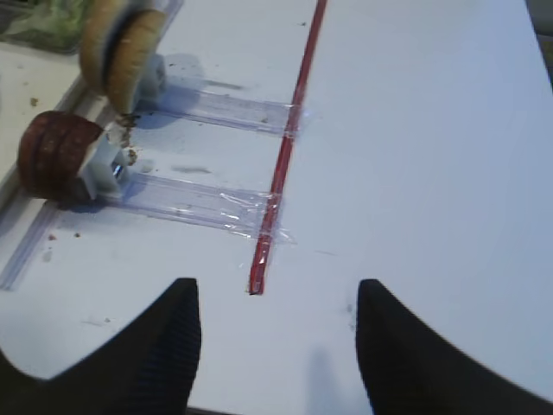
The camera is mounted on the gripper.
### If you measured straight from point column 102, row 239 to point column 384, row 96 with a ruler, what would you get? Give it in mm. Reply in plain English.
The distance separating point column 102, row 239 and point column 384, row 96 is roughly 297 mm.

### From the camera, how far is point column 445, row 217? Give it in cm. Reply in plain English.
The z-distance from the camera to point column 445, row 217 is 34.8 cm.

